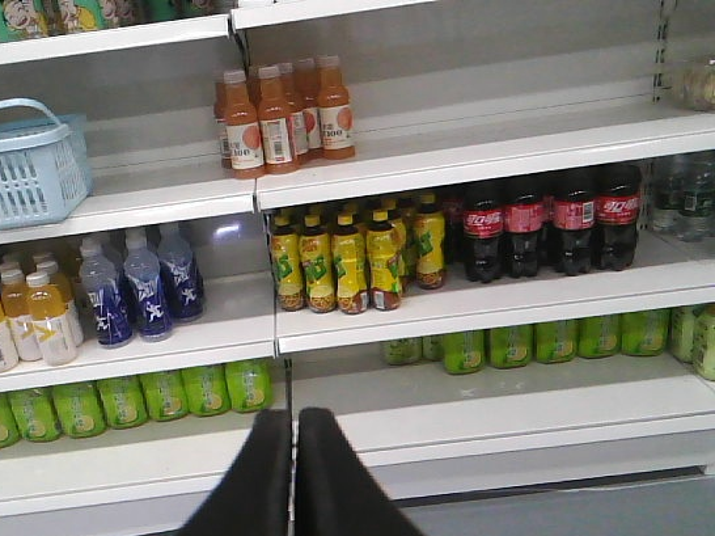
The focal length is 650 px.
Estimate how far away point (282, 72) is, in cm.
109.8
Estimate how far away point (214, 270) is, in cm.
141.5
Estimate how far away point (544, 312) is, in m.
1.263
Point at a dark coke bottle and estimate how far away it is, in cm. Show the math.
Pixel: (614, 232)
Endpoints: (596, 215), (636, 218)
Apparent size = sqrt((636 - 596)^2 + (218 - 215)^2) = 40 px
Physical size: about 7.7 cm
Depth = focal length * physical size / apparent size = 650 * 7.7 / 40 = 125.1 cm
